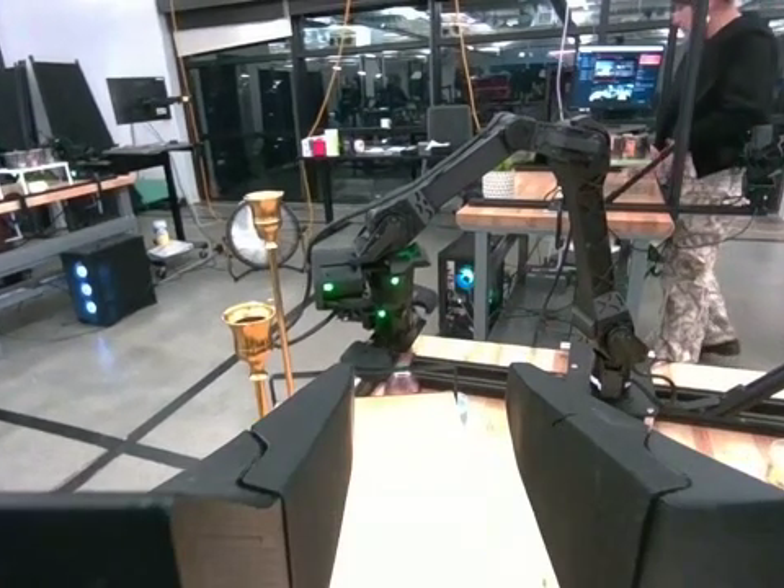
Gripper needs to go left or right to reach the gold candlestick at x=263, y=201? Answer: Left
